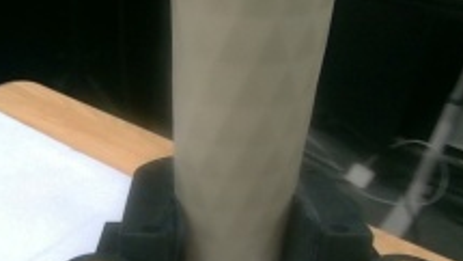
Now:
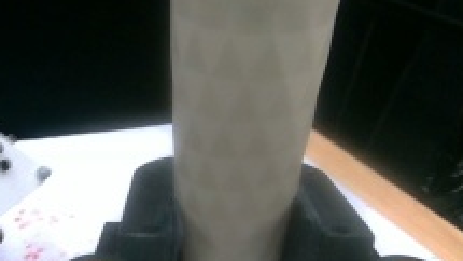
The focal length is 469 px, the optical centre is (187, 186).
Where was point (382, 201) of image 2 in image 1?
[101, 140]
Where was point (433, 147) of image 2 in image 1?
hidden
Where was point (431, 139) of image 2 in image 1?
hidden
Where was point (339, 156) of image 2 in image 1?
[59, 104]
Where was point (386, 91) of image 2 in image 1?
[155, 25]
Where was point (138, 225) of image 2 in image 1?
on the gripper
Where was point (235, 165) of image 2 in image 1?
moved
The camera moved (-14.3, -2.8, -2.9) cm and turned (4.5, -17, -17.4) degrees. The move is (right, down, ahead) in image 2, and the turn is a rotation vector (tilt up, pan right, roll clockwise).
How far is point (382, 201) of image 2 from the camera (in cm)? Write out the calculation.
In image 1: (101, 140)
Lens distortion: small
Corrected for the turn = (101, 140) rotated by (-4.5, 17, 17.4) degrees = (251, 175)
Parallax in x = 251 − 382 = -131 px
Pixels from centre = 251 − 187 = 64 px
Depth = (focal length × move right − pixels from centre × move ahead) / parallax = (469 × (-14.3) − 64 × (-2.9)) / (-131) = (-6706.7 − (-185.6)) / (-131) = -6521.1 / (-131) = 49.8 cm
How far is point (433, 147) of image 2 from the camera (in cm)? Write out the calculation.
In image 1: hidden, so can't triangulate
Depth by eye ≈ 142.3 cm
